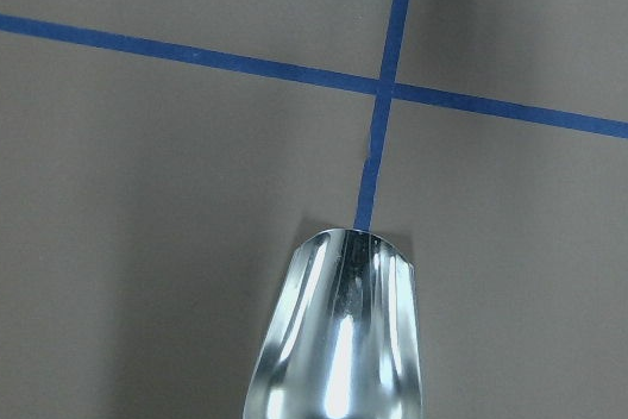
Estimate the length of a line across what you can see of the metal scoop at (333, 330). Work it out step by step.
Real span ≈ 8.7 cm
Edges: (268, 330), (416, 330)
Span in the image = 416 − 268 = 148 px
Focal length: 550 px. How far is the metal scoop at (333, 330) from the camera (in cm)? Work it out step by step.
Depth = focal length × real span / span in the image = 550 × 8.7 / 148 = 32.3 cm
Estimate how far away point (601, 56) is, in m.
0.350
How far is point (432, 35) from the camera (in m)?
0.346
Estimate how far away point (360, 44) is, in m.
0.343
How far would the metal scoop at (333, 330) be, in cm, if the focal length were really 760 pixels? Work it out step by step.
Depth = focal length × real span / span in the image = 760 × 8.7 / 148 = 44.7 cm
